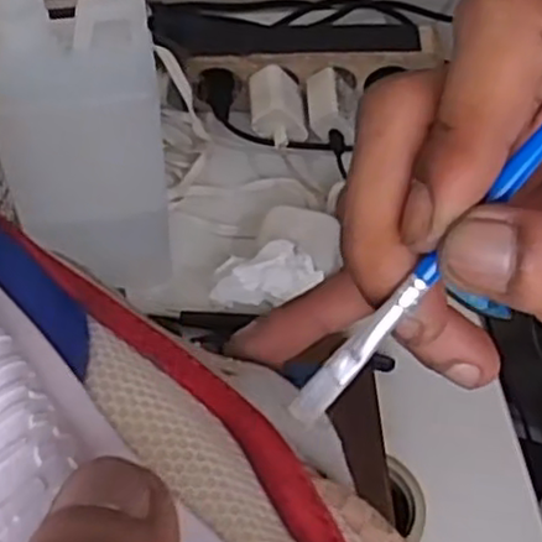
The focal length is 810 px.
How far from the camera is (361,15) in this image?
2.370 ft

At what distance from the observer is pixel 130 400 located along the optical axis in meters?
0.146

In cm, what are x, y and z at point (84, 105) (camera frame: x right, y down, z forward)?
(-9.3, -8.2, 40.4)

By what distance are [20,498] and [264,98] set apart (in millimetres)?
499

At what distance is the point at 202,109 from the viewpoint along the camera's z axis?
63.5 centimetres

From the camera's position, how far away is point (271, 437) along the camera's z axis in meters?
0.160

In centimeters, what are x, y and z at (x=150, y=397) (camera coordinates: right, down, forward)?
(-2.2, 2.3, 15.0)

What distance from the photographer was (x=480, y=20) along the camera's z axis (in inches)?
6.09

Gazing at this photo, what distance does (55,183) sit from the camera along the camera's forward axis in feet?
1.443

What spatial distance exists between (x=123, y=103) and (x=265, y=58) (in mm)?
223

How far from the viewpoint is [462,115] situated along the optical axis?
0.157 metres

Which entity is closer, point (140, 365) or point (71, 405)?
point (71, 405)

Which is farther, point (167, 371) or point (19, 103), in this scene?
point (19, 103)

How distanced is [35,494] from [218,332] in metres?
0.414

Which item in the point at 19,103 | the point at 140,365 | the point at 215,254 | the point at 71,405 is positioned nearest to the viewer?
the point at 71,405

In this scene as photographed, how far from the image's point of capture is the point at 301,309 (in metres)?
0.210

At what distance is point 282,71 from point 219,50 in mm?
50

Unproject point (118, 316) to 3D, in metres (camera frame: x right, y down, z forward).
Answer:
(-0.032, 0.009, 0.168)

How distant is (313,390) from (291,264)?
333 mm

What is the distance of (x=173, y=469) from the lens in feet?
0.456

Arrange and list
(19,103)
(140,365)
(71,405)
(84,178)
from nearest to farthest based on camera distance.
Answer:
(71,405) → (140,365) → (19,103) → (84,178)

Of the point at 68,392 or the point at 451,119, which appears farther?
the point at 451,119

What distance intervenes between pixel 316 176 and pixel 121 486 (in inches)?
20.43
